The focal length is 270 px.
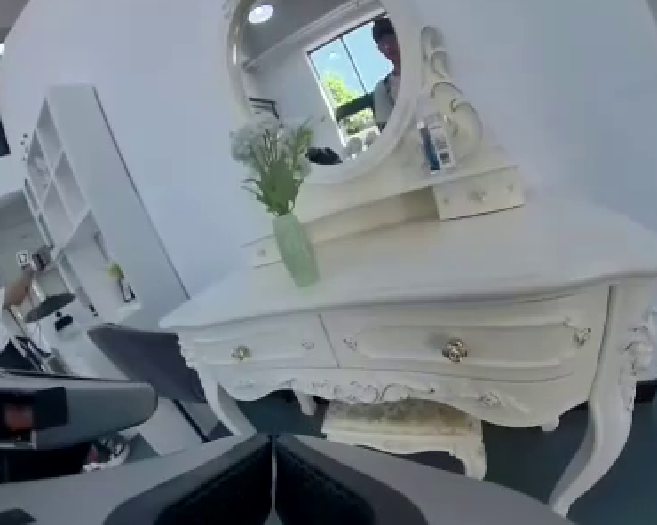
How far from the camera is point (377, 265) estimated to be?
0.462 m

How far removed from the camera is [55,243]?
1.231 m

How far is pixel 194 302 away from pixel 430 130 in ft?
2.325

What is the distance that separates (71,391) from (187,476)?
0.082 meters

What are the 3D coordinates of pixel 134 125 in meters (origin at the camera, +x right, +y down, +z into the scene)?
(-0.838, -0.656, 0.966)

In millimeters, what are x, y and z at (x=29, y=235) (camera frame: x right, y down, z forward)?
(-3342, -452, 1942)

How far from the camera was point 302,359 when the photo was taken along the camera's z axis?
48.6cm

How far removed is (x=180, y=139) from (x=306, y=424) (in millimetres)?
1317

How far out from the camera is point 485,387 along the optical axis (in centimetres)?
34.1

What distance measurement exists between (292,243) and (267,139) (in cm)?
17.3

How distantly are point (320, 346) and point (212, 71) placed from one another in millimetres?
912

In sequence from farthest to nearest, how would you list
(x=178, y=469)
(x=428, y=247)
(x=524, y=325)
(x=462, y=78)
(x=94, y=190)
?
(x=94, y=190), (x=462, y=78), (x=428, y=247), (x=524, y=325), (x=178, y=469)

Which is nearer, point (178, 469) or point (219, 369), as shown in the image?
point (178, 469)

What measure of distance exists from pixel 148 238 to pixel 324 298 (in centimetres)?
113.6

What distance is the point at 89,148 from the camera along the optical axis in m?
0.934

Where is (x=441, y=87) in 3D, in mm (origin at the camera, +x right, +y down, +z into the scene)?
(270, -405, 575)

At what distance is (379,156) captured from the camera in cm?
66.6

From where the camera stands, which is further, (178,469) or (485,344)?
(485,344)

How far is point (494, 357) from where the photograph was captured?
0.319 metres

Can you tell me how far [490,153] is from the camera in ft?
1.930

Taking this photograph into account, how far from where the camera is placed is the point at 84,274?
4.374 feet

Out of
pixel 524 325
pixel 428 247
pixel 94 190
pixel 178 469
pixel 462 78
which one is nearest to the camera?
pixel 178 469

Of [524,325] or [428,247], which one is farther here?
[428,247]
